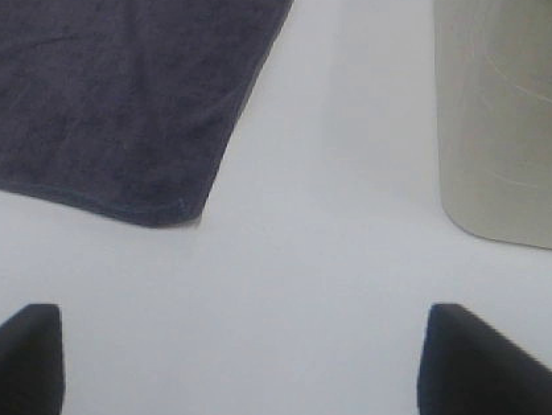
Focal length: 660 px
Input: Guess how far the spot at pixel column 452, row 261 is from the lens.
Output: 0.439 meters
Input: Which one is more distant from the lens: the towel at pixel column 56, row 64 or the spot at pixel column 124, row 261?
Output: the towel at pixel column 56, row 64
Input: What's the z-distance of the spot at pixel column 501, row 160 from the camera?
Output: 0.389 meters
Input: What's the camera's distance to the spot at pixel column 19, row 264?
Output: 0.413 meters
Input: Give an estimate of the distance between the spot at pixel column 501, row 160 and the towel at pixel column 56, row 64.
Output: 0.351 meters
